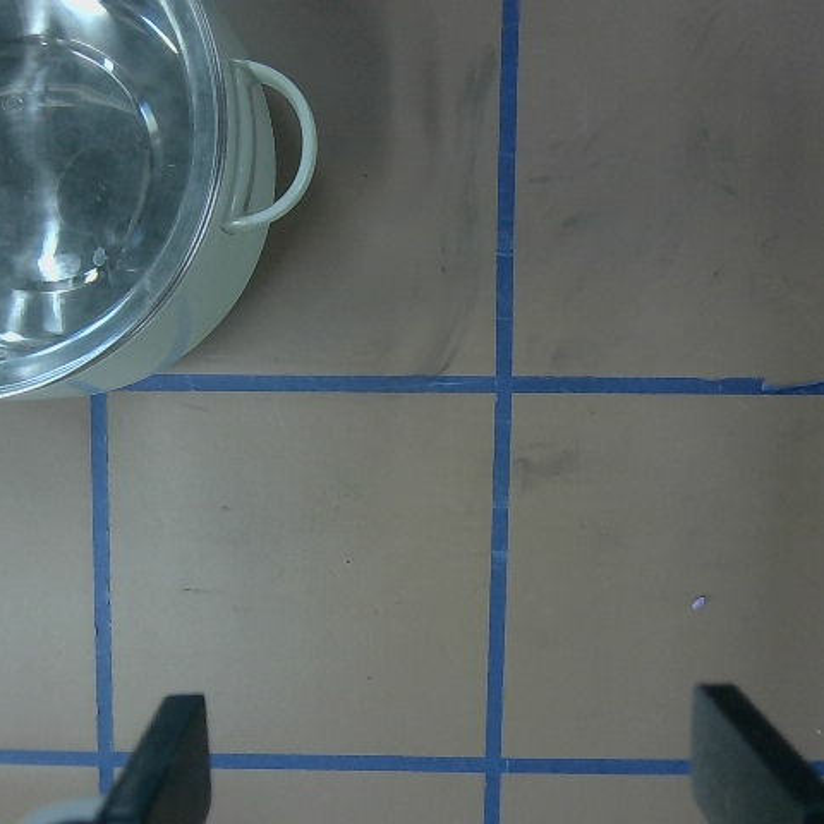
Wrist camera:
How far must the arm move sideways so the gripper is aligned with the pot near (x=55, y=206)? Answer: Left: 15.6 cm.
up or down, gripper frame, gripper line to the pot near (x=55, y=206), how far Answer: Up: 13.0 cm.
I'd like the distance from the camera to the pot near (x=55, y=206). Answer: Roughly 34.6 cm.
